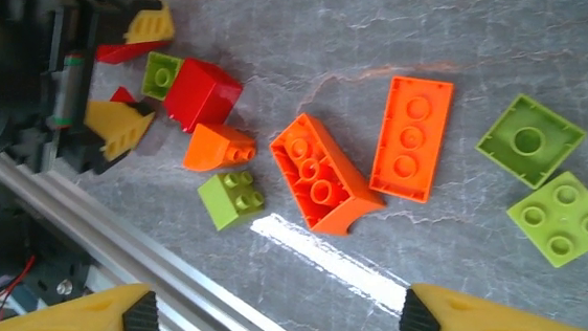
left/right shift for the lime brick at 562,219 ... Right: 12.6 centimetres.
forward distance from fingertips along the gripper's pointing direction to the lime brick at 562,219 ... 7.9 centimetres.
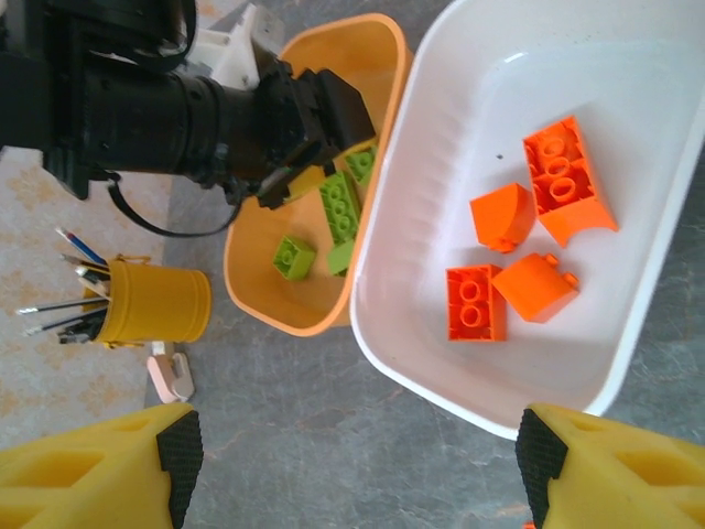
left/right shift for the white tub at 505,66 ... Right: 10.4 centimetres.
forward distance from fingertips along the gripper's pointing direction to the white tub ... 26.2 centimetres.
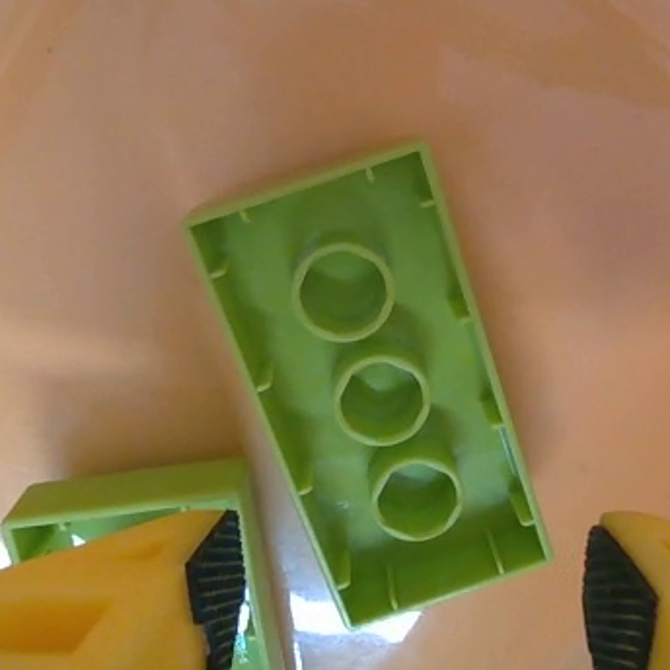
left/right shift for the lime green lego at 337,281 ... Left: 1.0 centimetres.
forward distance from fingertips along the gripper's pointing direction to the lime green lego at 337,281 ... 1.9 centimetres.
